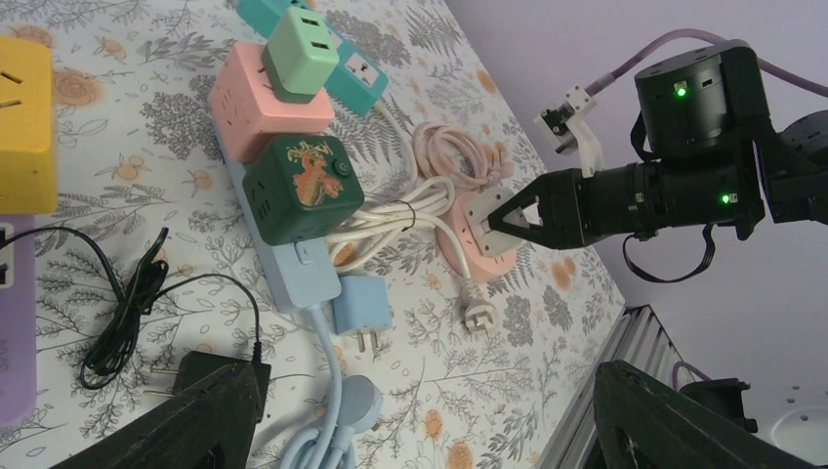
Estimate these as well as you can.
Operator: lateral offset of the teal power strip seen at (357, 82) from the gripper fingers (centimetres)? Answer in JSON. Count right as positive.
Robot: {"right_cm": -6.6}
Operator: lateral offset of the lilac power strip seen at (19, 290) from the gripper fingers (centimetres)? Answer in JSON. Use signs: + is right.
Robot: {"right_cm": -19.2}
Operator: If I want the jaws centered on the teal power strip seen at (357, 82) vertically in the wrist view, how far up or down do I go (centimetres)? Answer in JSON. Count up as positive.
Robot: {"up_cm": 2.9}
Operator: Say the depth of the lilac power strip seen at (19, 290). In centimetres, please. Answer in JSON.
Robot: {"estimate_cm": 19.9}
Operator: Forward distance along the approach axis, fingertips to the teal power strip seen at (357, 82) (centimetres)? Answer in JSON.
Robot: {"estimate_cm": 38.1}
